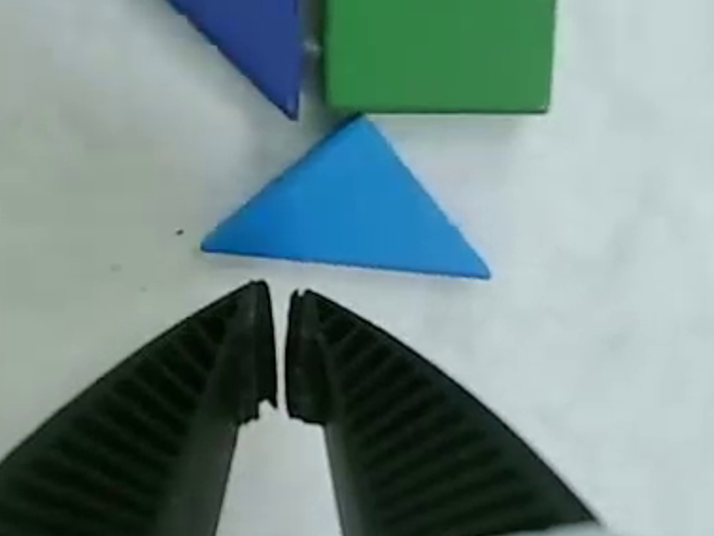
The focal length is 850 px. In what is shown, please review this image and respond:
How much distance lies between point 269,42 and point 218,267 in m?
0.041

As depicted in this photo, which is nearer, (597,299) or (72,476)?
(72,476)

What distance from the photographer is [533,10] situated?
128mm

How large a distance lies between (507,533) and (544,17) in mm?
77

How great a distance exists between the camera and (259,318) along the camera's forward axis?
0.122 metres

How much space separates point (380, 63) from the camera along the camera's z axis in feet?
0.426

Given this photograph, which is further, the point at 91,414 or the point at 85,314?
the point at 85,314

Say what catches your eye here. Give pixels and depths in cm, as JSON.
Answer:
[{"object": "light blue triangle", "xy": [346, 217], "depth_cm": 13.8}]

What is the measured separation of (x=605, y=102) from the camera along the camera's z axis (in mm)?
140

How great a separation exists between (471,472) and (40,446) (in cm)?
4.7

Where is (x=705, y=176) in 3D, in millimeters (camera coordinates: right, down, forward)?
(58, -15, 143)

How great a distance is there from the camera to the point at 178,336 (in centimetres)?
11.4

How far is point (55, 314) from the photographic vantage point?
0.495 feet

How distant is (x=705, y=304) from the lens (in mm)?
150

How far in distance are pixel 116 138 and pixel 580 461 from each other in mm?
100

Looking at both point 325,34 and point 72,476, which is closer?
point 72,476

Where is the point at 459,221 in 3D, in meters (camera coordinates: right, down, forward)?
(0.018, -0.008, 0.146)

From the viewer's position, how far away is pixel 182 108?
0.141 meters
